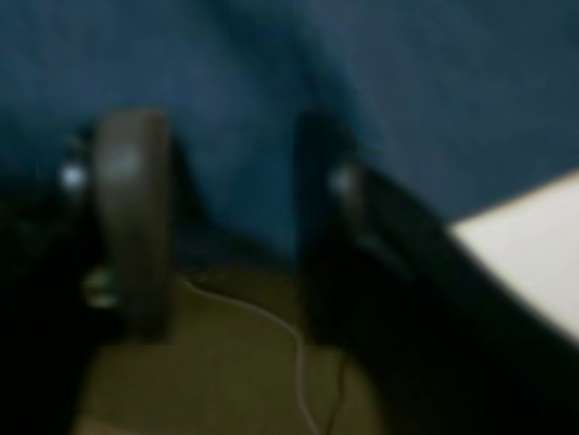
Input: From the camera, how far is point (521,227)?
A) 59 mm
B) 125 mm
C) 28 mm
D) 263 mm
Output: B)
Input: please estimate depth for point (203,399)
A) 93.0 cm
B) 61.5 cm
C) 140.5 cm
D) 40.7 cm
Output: A)
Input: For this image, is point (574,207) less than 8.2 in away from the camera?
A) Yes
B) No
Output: A)
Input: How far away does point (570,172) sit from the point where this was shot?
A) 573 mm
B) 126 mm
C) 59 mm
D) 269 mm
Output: B)
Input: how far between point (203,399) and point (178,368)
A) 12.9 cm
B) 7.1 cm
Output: B)
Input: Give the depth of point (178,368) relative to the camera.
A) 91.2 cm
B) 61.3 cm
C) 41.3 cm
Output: A)
